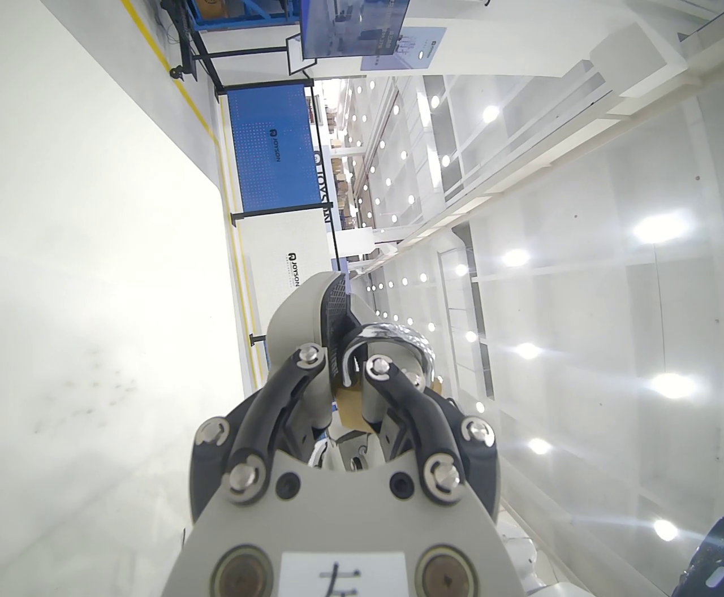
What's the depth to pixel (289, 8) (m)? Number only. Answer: 2.117
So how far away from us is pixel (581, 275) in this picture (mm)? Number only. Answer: 3627
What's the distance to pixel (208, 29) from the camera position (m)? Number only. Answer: 2.248
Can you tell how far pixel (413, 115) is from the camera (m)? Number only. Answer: 6.065
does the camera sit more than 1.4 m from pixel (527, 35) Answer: yes
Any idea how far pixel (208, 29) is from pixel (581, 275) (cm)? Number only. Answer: 515.7
